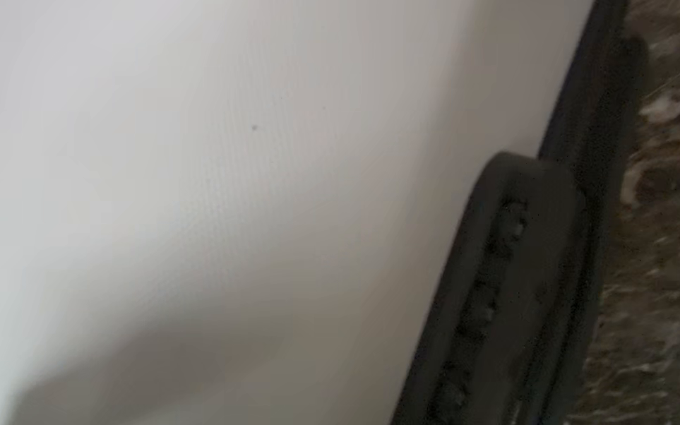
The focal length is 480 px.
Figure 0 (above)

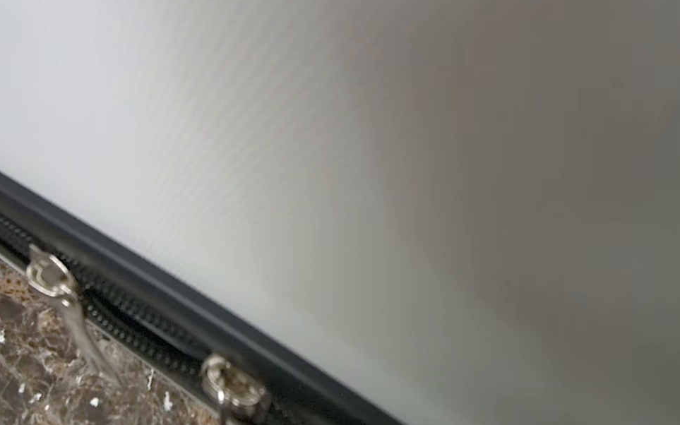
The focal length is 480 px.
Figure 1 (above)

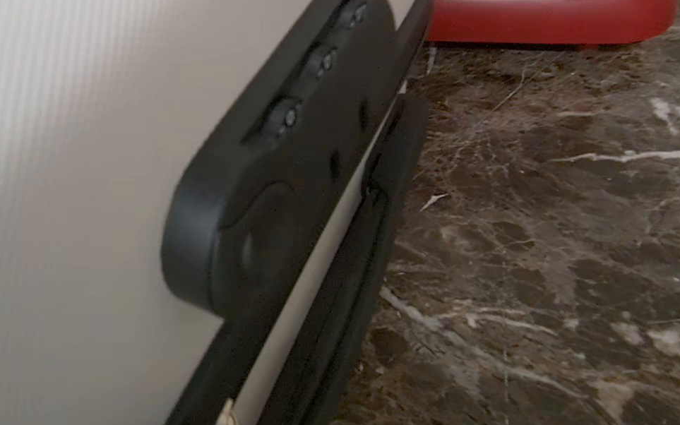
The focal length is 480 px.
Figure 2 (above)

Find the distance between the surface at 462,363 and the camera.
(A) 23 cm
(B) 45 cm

(A) 23 cm

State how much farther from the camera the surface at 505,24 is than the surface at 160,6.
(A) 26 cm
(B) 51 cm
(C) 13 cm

(A) 26 cm

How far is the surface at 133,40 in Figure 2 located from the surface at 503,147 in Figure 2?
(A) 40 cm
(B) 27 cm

(B) 27 cm

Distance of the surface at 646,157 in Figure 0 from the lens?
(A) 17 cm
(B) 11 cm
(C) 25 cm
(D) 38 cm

(C) 25 cm

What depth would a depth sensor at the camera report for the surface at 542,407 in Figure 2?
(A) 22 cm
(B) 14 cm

(A) 22 cm

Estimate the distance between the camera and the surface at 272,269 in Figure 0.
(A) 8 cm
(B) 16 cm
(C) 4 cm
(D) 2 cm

(A) 8 cm

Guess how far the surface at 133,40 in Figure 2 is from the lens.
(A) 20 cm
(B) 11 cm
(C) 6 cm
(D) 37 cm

(C) 6 cm

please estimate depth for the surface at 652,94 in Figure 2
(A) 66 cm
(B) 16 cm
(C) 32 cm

(C) 32 cm

